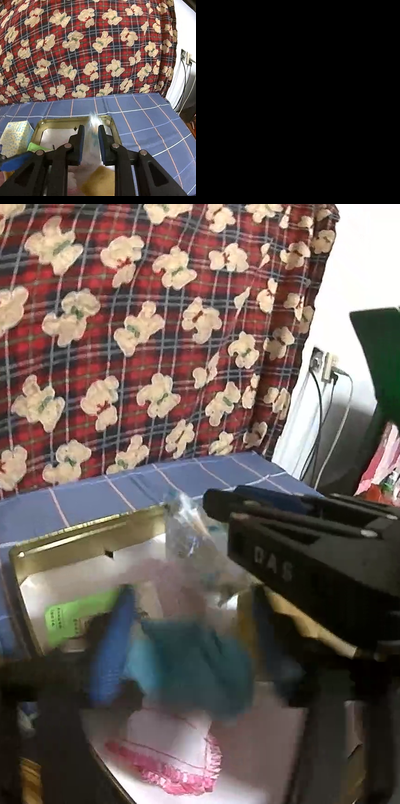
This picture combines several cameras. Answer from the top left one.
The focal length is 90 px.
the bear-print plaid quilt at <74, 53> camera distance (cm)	29.5
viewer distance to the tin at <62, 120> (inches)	8.9
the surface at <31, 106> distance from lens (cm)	32.9
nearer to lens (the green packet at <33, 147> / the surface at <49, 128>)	green packet at <33, 147>
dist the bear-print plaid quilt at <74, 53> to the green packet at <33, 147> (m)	0.307
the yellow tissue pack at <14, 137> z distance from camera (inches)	5.5
